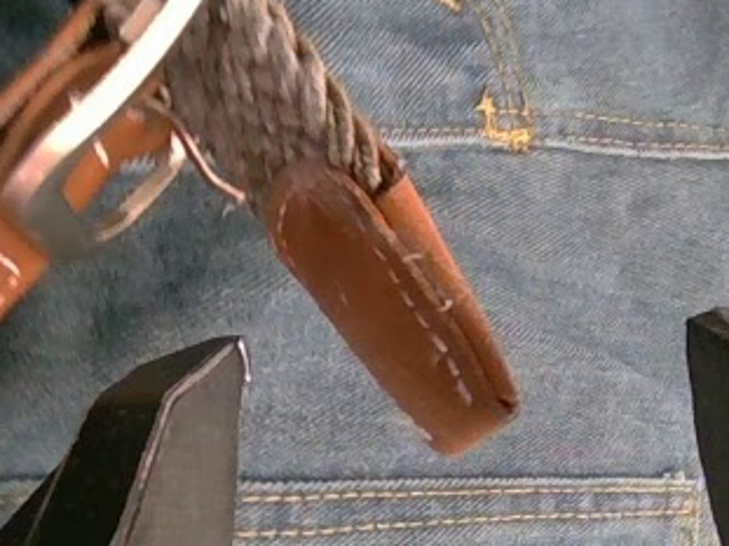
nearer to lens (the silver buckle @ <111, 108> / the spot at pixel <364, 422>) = silver buckle @ <111, 108>
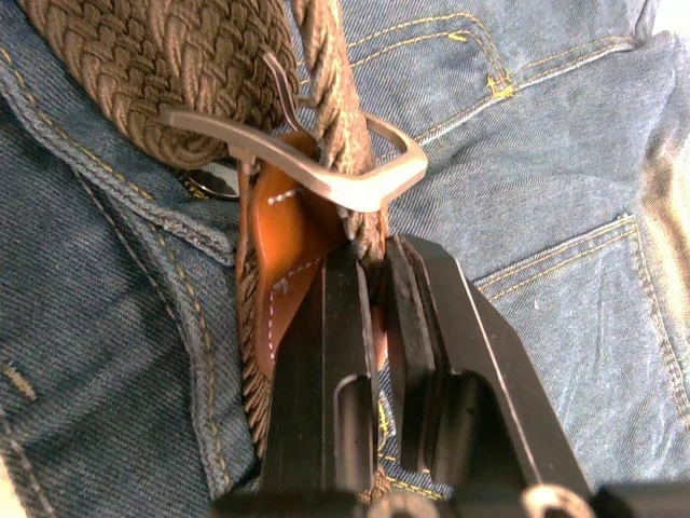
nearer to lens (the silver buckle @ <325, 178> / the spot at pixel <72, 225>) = silver buckle @ <325, 178>
